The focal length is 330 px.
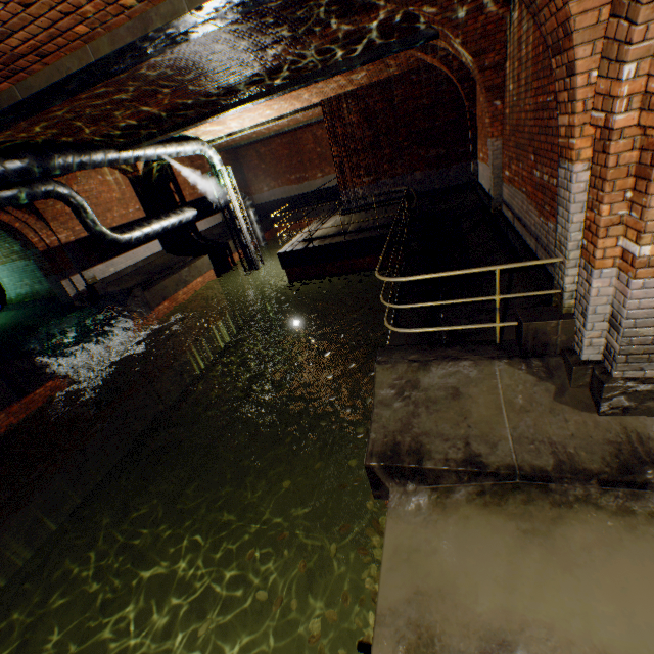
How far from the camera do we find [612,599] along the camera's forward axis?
7.32 ft

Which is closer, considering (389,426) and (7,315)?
(389,426)

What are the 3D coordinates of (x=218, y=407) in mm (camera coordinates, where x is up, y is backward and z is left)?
(-3287, -13398, 4459)

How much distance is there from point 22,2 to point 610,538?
6.46 metres

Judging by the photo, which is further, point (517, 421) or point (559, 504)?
point (517, 421)

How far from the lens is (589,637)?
2109 millimetres

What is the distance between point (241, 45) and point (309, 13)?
1269 mm

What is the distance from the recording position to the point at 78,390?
9.91m

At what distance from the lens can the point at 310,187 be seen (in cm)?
2302

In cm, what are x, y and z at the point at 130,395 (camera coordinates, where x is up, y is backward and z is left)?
(-247, -1170, 704)

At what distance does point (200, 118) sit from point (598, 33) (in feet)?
27.6

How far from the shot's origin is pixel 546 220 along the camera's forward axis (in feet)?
14.7

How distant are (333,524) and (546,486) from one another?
6.45 metres

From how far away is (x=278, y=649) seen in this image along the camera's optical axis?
20.9 feet

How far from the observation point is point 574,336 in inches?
139

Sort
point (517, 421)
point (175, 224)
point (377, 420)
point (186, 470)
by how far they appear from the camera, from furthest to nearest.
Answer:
point (175, 224), point (186, 470), point (377, 420), point (517, 421)

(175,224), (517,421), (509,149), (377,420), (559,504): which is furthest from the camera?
(175,224)

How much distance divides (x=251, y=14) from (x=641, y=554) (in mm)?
7096

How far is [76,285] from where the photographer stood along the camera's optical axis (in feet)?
39.9

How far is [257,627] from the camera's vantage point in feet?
22.6

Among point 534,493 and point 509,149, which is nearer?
point 534,493

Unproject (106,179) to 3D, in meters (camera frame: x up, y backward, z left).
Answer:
(6.19, -13.71, 9.23)

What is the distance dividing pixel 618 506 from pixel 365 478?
271 inches
